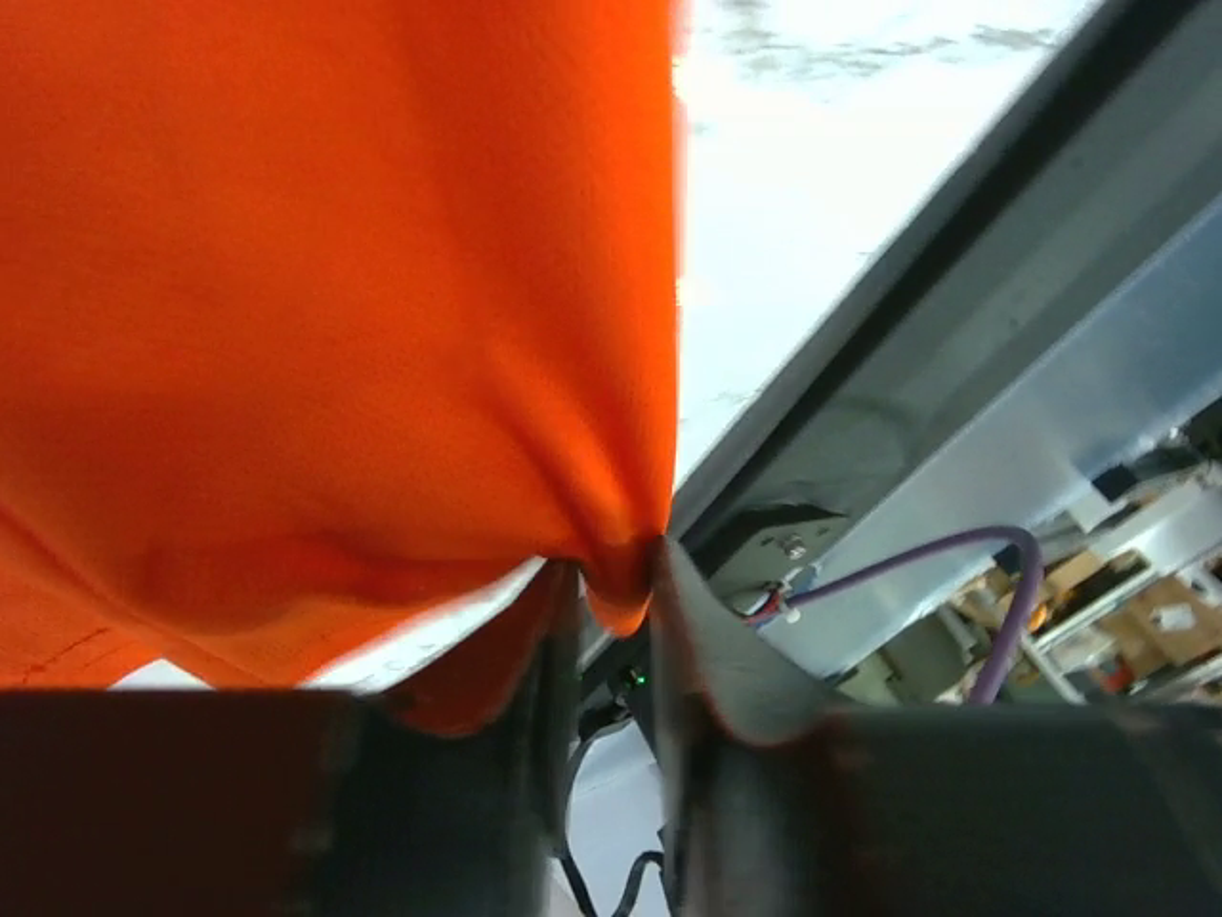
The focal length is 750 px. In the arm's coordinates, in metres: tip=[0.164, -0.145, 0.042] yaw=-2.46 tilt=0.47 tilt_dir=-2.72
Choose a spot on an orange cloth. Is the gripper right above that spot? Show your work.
Orange cloth: at (337, 256)
Going straight down, the gripper lands at: (613, 555)
Offset right in the image ≈ -0.027 m
Offset up in the image ≈ 0.063 m
Image right, in the arm's axes = (cos(yaw), sin(yaw)) = (cos(-2.46), sin(-2.46)) = (-0.777, -0.630)
Image up, in the arm's axes = (-sin(yaw), cos(yaw)) = (0.630, -0.777)
Move = offset right × image right + offset up × image up = -0.027 × (-0.777, -0.630) + 0.063 × (0.630, -0.777) = (0.061, -0.032) m
Goal = tip + move = (0.164, -0.145) + (0.061, -0.032) = (0.225, -0.177) m
Distance to move = √(0.061² + (-0.032)²) = 0.069 m
Lined up (within 0.02 m)? 0.069 ≥ 0.02, so no
